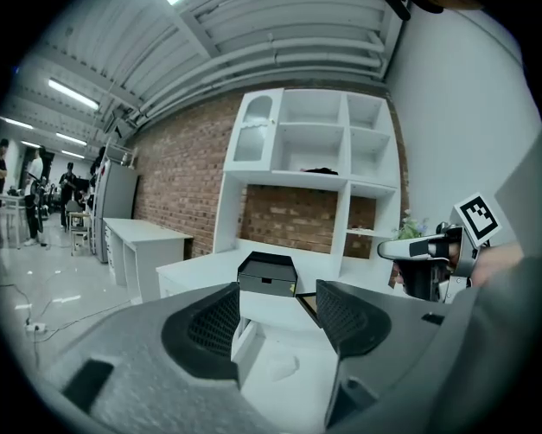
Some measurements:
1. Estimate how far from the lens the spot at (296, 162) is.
That's 87.4 centimetres.
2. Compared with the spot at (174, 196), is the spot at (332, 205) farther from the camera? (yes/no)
no
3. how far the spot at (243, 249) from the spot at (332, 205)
Close to 70.5 centimetres.
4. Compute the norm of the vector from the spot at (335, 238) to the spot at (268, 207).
About 51.6 centimetres, straight-line.
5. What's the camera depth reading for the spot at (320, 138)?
Depth: 73.7 centimetres.
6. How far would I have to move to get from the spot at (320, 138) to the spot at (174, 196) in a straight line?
They're about 151.7 centimetres apart.
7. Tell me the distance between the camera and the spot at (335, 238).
The depth is 70.6 centimetres.
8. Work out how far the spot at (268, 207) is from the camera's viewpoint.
97.1 centimetres or so.
